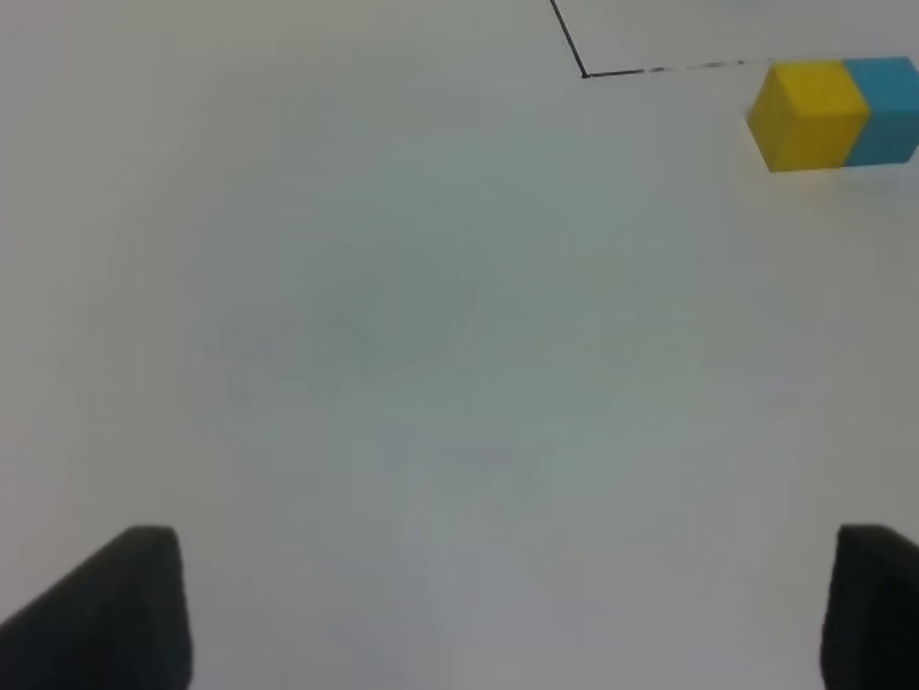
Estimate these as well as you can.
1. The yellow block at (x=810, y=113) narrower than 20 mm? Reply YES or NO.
NO
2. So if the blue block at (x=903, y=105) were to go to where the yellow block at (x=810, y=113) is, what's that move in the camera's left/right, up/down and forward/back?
48 mm to the left / 5 mm down / 8 mm back
